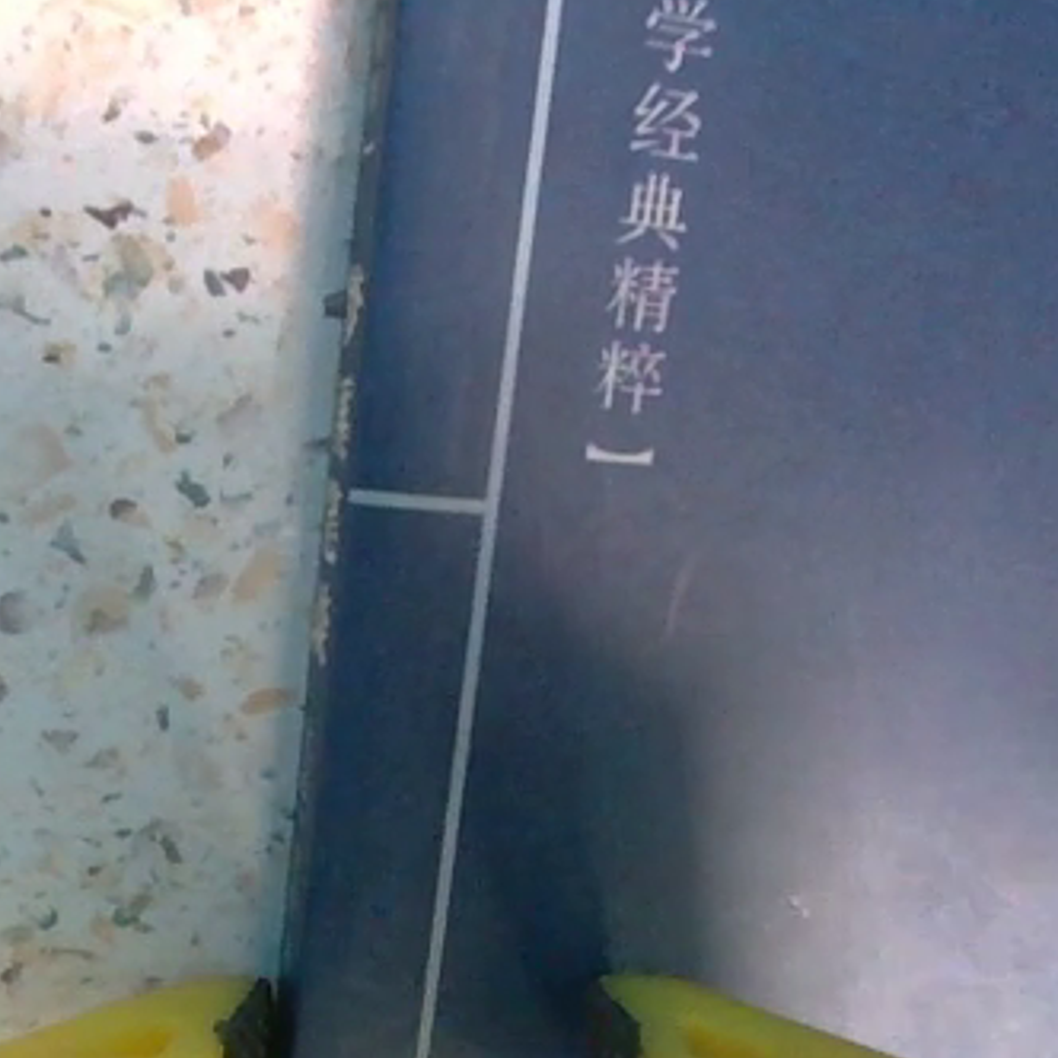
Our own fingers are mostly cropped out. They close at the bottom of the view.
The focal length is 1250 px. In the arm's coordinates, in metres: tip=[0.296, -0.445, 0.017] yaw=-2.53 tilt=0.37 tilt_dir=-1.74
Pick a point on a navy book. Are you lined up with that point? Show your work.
Navy book: pixel (919, 460)
Going straight down, the gripper lands at: (424, 1040)
Error right in the image ≈ 0.033 m
Error up in the image ≈ 0.043 m
Image right, in the arm's axes = (cos(yaw), sin(yaw)) = (cos(-2.53), sin(-2.53)) = (-0.819, -0.574)
Image up, in the arm's axes = (-sin(yaw), cos(yaw)) = (0.574, -0.819)
Move = error right * image right + error up * image up = 0.033 * (-0.819, -0.574) + 0.043 * (0.574, -0.819) = (-0.002, -0.054) m
Goal = tip + move = (0.296, -0.445) + (-0.002, -0.054) = (0.294, -0.499) m
Length of the move = sqrt((-0.002)^2 + (-0.054)^2) = 0.054 m
Lined up (within 0.02 m)? 0.054 >= 0.02, so no
